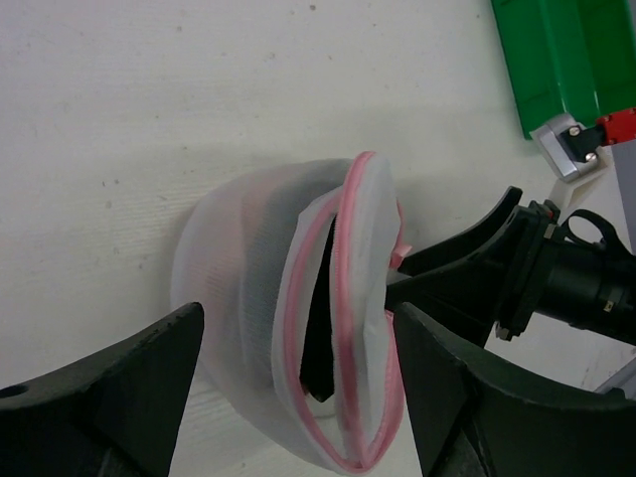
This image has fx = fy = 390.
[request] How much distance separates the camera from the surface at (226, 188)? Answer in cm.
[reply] 28.5
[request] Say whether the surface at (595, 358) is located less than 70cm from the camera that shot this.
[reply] Yes
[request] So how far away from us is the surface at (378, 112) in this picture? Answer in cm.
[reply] 38.1
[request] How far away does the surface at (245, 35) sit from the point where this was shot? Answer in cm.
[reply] 31.8
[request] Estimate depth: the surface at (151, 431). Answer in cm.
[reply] 9.9
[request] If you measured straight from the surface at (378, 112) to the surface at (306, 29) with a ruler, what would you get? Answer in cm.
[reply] 9.9
